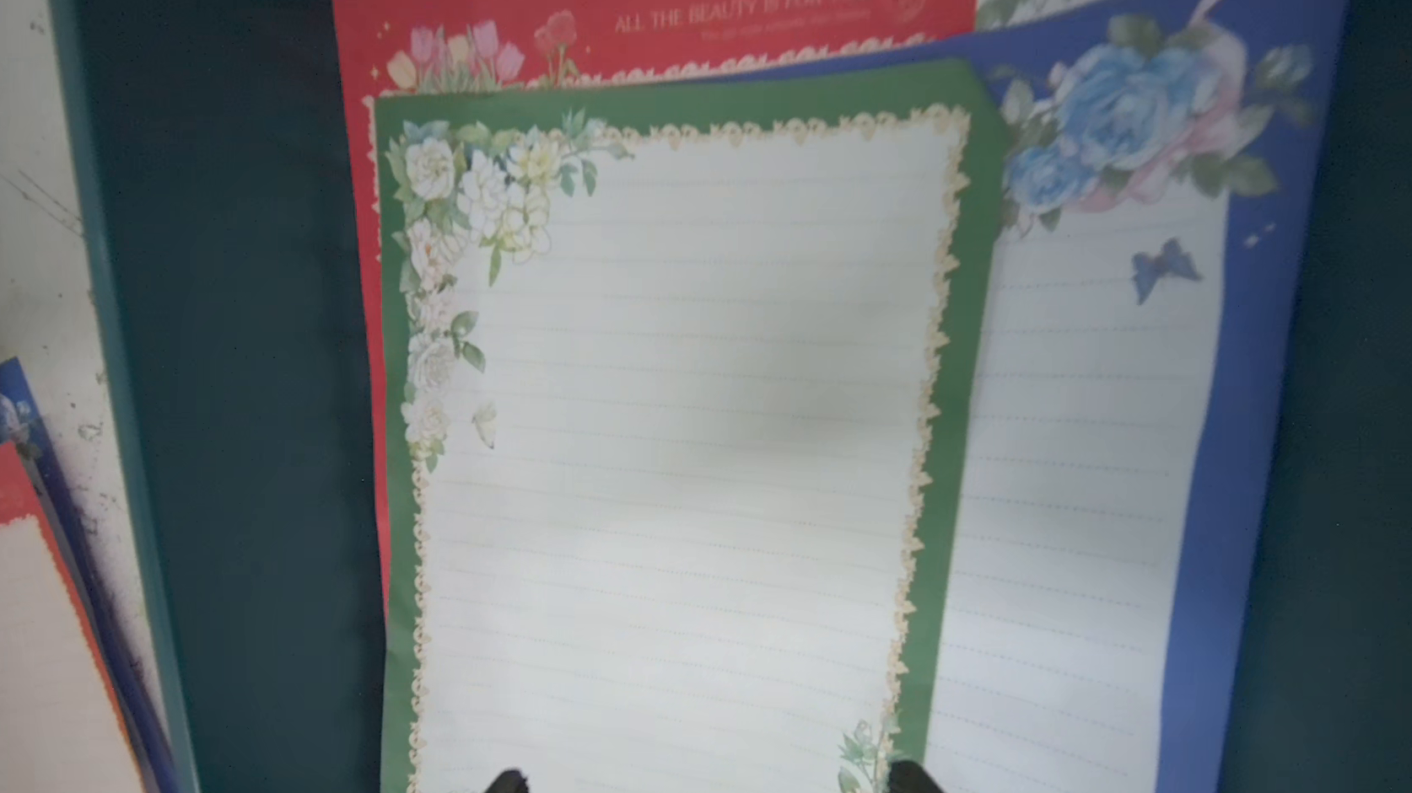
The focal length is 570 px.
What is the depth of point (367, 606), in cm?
18.2
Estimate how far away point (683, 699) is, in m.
0.174
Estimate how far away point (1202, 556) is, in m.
0.118
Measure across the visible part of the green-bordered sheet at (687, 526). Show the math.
True size ~ 16.8 cm
Endpoints: (392, 527), (953, 526)
Apparent size = sqrt((953 - 392)**2 + (527 - 526)**2) = 561 px
